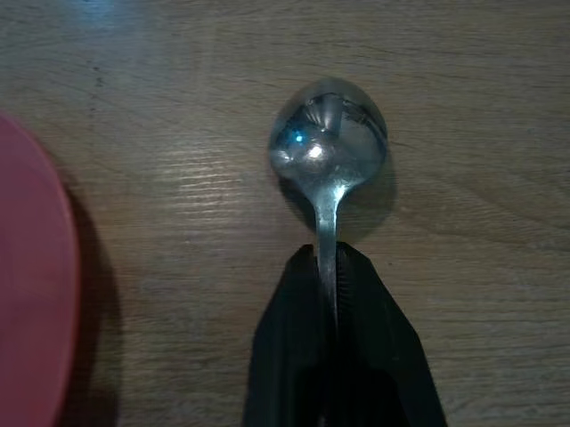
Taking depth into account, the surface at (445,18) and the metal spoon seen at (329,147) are 3.9 in apart.
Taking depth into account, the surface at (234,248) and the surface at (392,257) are 1.9 in apart.
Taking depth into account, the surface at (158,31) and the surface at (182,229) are 3.9 in apart.
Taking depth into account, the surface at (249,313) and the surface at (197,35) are 4.8 in apart.
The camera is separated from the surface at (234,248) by 4.5 in.
